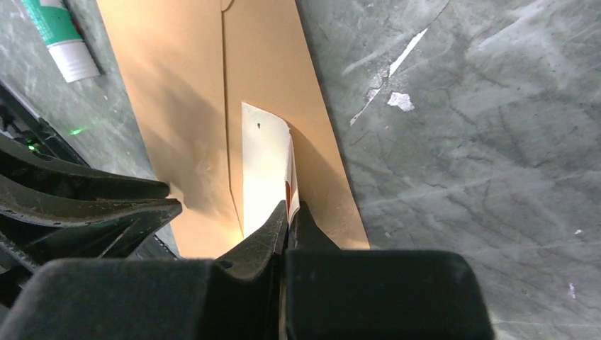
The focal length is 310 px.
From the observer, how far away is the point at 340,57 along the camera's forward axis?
0.109 meters

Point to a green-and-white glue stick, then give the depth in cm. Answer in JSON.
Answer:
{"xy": [60, 35], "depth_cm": 18.2}

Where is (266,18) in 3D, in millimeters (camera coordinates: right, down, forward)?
(-15, -57, 116)

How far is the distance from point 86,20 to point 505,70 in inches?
8.77

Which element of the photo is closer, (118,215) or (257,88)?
(257,88)

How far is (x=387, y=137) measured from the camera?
114 millimetres

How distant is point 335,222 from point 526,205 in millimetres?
77

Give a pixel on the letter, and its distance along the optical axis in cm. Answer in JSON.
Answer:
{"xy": [264, 170], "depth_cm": 15.7}

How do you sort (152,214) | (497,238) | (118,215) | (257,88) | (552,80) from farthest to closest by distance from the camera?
1. (152,214)
2. (118,215)
3. (257,88)
4. (497,238)
5. (552,80)

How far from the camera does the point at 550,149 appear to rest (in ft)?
0.288

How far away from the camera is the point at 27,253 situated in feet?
0.433

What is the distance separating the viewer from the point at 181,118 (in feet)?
0.579

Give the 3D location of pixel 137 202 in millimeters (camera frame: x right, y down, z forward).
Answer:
(-102, 20, 185)

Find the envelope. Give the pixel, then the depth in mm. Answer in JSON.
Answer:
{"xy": [269, 64], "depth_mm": 125}

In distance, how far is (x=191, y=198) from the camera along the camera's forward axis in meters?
0.217

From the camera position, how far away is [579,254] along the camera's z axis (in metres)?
0.097

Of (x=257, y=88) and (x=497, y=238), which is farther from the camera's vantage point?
(x=257, y=88)

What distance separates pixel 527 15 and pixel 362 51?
4.6 cm

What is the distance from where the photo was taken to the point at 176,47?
5.91 inches

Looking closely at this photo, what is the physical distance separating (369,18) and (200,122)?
10.7cm
